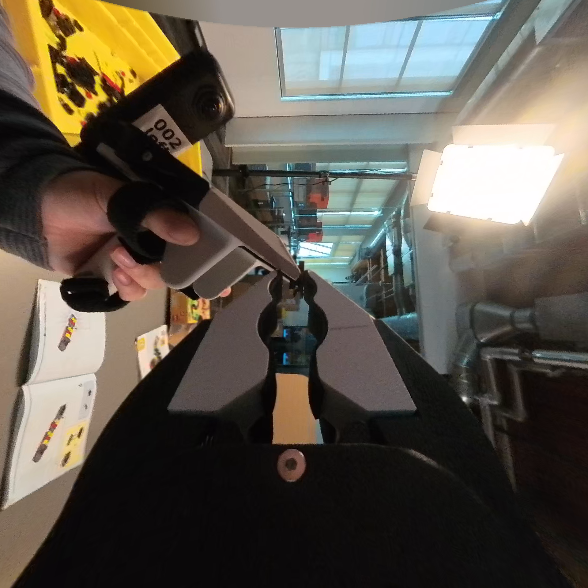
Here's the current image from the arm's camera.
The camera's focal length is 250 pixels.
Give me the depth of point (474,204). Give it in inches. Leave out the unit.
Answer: 31.9
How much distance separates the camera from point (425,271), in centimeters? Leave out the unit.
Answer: 297.7
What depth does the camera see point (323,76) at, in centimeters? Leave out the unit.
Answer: 286.3
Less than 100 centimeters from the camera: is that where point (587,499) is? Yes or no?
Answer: No
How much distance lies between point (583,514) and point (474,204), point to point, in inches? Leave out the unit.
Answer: 123.0
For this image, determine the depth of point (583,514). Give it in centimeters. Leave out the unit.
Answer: 208.8
